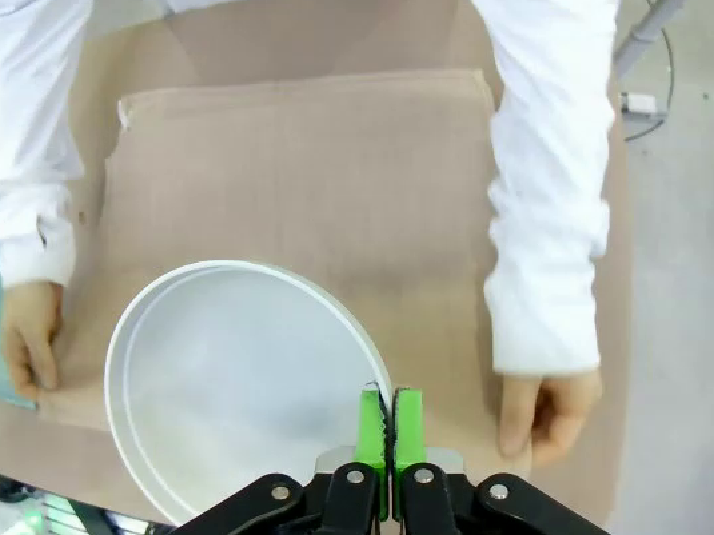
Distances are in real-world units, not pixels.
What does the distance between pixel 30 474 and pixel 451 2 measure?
86.9cm

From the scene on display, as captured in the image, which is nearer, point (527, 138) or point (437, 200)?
point (527, 138)

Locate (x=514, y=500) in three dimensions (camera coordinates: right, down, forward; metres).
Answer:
(0.036, 0.054, 0.100)

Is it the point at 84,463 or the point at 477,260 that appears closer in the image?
the point at 477,260

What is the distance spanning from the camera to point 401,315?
44.7 cm

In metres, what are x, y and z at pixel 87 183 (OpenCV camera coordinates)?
(-0.346, -0.111, 0.555)

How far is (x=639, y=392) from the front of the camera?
1.085 metres

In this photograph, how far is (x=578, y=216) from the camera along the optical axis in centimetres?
33.1

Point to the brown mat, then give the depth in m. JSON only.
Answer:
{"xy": [312, 183], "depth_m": 0.474}

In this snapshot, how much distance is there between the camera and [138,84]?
1.773ft

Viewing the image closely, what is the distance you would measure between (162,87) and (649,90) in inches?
46.52

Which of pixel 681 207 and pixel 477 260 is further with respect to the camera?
pixel 681 207

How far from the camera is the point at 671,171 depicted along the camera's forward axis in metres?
1.069

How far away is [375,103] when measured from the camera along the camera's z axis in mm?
462

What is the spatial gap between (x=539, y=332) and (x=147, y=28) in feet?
1.895

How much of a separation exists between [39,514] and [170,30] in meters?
0.828

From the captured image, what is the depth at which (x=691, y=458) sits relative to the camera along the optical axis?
1.042 m

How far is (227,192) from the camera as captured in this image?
0.500 meters
